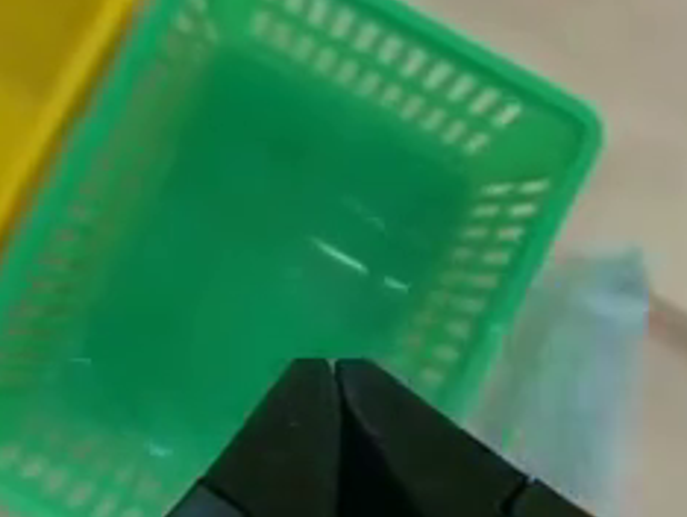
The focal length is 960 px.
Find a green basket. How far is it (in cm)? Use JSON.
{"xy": [315, 183], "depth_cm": 28.9}
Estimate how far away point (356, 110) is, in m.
0.282
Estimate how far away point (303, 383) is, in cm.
9.9
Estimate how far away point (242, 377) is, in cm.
28.4
